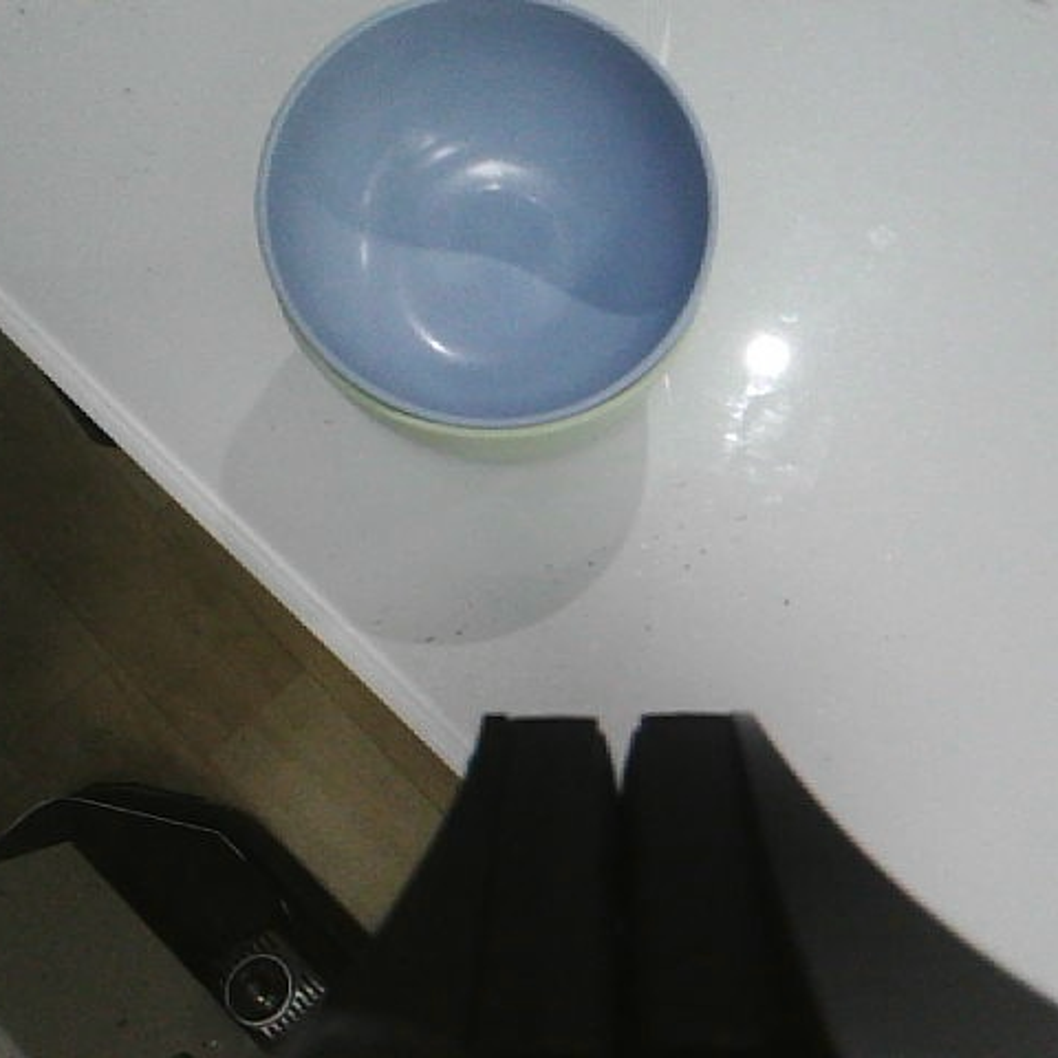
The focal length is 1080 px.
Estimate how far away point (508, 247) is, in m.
0.375
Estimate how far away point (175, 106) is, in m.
0.419
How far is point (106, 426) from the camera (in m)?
0.369
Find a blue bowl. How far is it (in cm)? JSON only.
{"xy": [486, 199], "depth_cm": 37.5}
